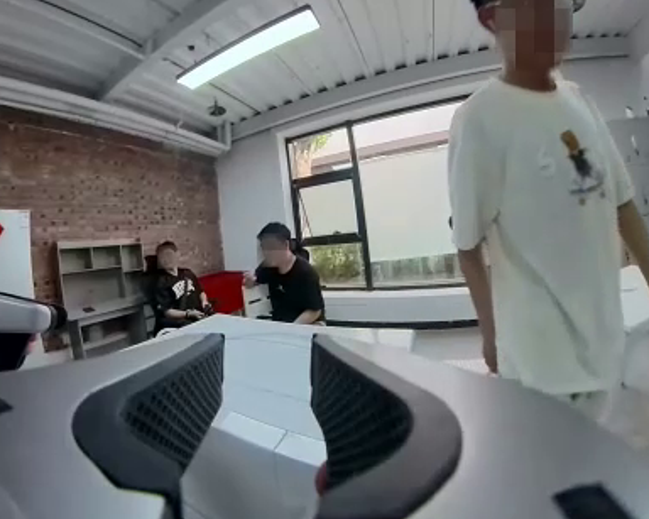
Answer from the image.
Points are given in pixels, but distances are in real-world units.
The distance of pixel column 163, row 261 from pixel column 419, row 48 is about 3.32m.
The distance of pixel column 289, row 438 from pixel column 284, row 53 is about 2.69m.
The distance of pixel column 458, row 337 from pixel column 144, row 164 is about 4.00m.
The distance between the lens and pixel column 458, row 337 is 2.64m.
Along the camera's viewing axis, pixel column 163, row 261 is 2.04m out.
In camera coordinates, pixel column 289, row 438 has a depth of 0.23m.
The depth of pixel column 144, row 164 is 2.37m.
As far as I can tell, pixel column 284, row 53 is 1.89m from the camera.
